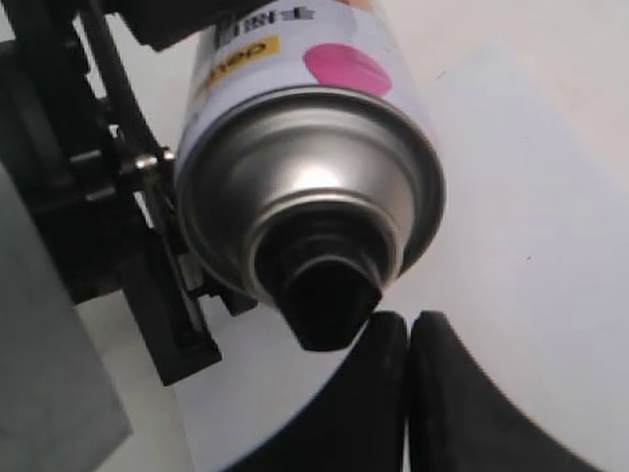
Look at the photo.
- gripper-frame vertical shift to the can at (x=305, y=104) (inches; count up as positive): 1.8
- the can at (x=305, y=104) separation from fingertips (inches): 2.4
